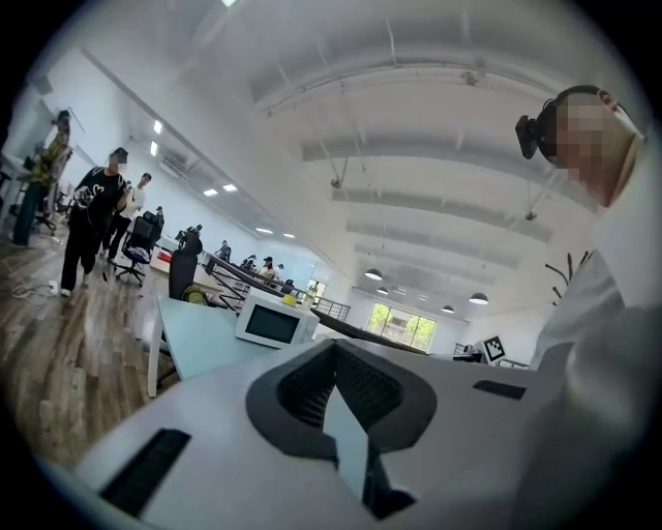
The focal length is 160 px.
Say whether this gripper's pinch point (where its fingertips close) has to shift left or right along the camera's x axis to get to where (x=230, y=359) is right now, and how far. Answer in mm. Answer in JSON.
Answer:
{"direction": "left", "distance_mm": 436}

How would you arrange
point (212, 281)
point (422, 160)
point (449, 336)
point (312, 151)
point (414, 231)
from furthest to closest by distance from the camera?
point (449, 336)
point (414, 231)
point (312, 151)
point (422, 160)
point (212, 281)

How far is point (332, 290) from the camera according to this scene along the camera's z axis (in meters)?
5.60

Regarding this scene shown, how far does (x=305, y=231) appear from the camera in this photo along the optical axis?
3.73 meters

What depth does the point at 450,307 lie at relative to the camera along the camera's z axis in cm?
517.3

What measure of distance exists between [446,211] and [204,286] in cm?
428.8

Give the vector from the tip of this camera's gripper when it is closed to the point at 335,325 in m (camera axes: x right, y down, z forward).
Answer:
(0.016, 0.398, 0.961)

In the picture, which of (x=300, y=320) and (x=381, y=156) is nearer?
(x=300, y=320)

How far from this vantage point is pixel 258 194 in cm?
237.0

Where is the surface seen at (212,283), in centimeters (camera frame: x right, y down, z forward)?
(-142.6, 24.4, 158.4)

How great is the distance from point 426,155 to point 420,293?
5391 mm

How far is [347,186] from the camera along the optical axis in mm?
3662

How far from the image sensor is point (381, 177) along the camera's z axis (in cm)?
297.4

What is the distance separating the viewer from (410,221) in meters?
3.89

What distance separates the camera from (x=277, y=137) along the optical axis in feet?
7.50

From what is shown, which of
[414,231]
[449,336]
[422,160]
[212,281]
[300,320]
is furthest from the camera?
[449,336]

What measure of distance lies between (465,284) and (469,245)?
1986 millimetres

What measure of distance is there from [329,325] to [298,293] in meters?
3.45

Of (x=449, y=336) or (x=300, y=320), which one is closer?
(x=300, y=320)

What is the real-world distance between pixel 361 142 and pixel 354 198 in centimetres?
159.8

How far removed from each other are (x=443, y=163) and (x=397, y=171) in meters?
0.98

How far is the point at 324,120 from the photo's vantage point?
6.564 ft

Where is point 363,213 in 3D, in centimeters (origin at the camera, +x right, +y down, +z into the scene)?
(93.1, -145.9, 447.0)

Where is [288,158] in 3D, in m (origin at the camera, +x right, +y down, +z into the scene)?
(-0.860, -2.026, 2.650)

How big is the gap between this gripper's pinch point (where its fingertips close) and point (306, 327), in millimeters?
863

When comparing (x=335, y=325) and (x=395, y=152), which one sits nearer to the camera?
(x=335, y=325)

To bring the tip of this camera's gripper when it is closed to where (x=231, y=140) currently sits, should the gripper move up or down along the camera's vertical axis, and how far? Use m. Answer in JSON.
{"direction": "up", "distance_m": 1.815}
